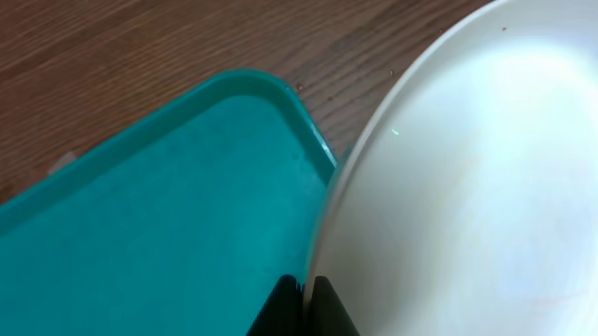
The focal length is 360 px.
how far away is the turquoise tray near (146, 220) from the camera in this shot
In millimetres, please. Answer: about 267 millimeters
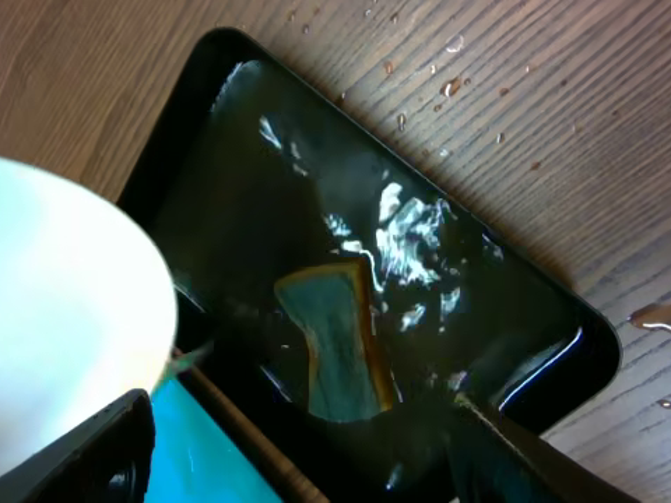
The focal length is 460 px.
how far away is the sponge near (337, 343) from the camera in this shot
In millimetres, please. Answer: about 294 millimeters
